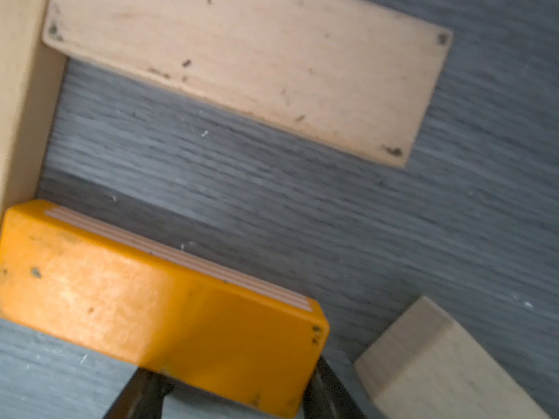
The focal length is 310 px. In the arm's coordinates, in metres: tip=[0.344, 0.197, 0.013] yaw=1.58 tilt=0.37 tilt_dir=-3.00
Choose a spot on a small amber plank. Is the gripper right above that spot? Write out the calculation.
Small amber plank: pixel (92, 284)
Going straight down, the gripper lands at: (242, 366)
Error right in the image ≈ -0.038 m
Error up in the image ≈ 0.029 m
Image right, in the arm's axes = (cos(yaw), sin(yaw)) = (cos(1.58), sin(1.58)) = (-0.009, 1.000)
Image up, in the arm's axes = (-sin(yaw), cos(yaw)) = (-1.000, -0.009)
Move = error right · image right + error up · image up = -0.038 · (-0.009, 1.000) + 0.029 · (-1.000, -0.009) = (-0.029, -0.038) m
New position = tip + move = (0.344, 0.197) + (-0.029, -0.038) = (0.315, 0.159) m
Distance to move = √((-0.029)² + (-0.038)²) = 0.048 m
Lined up (within 0.02 m)? 0.048 ≥ 0.02, so no
